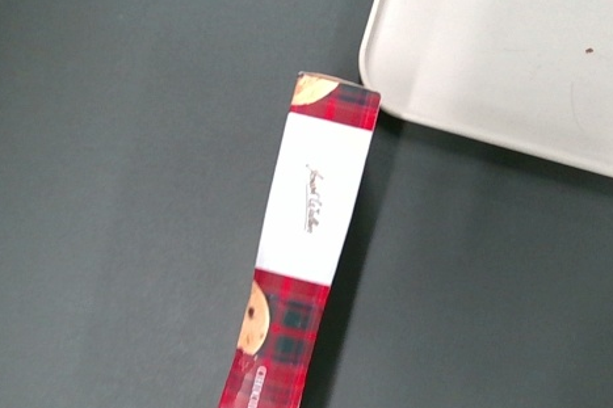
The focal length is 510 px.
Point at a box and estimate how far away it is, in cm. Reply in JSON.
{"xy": [286, 314], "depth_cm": 23.3}
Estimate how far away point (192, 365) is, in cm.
32.9
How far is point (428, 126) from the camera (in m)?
0.31
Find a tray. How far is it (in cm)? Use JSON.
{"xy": [527, 50], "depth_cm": 29.5}
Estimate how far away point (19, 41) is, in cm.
32.3
